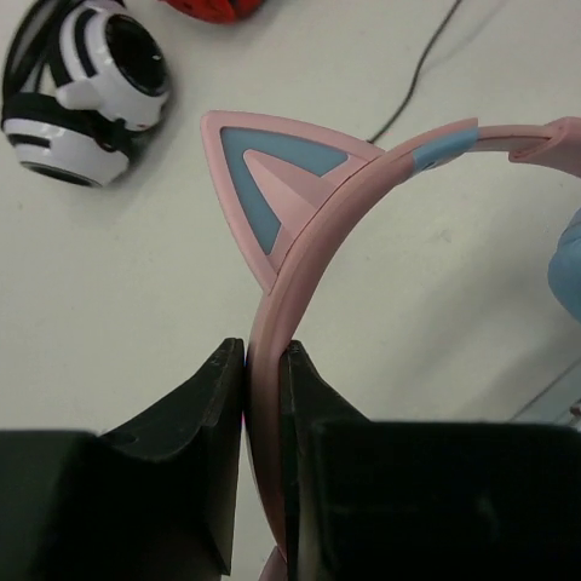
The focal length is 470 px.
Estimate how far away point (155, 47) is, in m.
0.39
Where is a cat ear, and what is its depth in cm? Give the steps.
Pixel: (275, 166)
Edge pixels: (202, 120), (315, 213)
Size in pixels = √((315 - 202)² + (213 - 120)²) = 146 px
Actual size ≈ 3.9 cm
Depth = focal length · actual size / size in pixels = 470 · 3.9 / 146 = 12.6 cm
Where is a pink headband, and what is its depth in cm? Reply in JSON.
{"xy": [292, 208], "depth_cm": 12.8}
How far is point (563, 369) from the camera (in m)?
0.30
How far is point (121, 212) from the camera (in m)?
0.43
